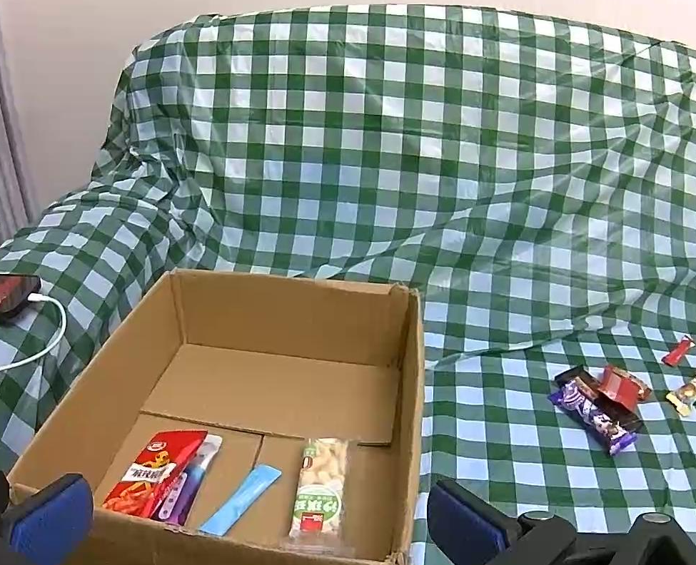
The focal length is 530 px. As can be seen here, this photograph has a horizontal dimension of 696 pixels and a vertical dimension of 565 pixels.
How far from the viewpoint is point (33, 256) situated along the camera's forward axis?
548mm

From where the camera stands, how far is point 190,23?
2.644ft

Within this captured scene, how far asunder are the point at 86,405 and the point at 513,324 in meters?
0.546

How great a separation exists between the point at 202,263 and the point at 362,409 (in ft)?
1.261

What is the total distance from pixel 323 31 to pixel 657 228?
0.600m

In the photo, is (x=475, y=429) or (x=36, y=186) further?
(x=36, y=186)

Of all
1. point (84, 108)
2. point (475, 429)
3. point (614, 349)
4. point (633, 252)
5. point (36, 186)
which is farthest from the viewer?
point (36, 186)

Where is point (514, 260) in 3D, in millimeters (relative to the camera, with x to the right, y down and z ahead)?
(243, -37, 756)

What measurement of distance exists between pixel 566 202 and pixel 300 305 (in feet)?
1.424

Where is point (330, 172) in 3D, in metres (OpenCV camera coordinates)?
(-0.023, -0.171, 0.819)

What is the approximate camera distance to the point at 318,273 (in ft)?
2.570

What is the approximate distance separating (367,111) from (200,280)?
0.390 meters

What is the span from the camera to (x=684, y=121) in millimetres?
737

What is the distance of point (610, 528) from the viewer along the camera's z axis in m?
0.422

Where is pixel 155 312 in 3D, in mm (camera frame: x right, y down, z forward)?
(-204, 30, 546)

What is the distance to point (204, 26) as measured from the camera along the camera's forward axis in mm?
796

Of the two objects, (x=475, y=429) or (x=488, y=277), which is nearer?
(x=475, y=429)

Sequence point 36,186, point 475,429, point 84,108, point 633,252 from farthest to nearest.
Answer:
point 36,186, point 84,108, point 633,252, point 475,429

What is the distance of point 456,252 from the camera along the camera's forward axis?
74.3 centimetres

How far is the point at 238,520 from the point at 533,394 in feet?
1.231

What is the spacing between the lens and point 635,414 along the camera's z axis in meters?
0.554

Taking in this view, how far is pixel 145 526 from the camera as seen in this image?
0.279m

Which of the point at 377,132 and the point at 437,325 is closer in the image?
the point at 437,325
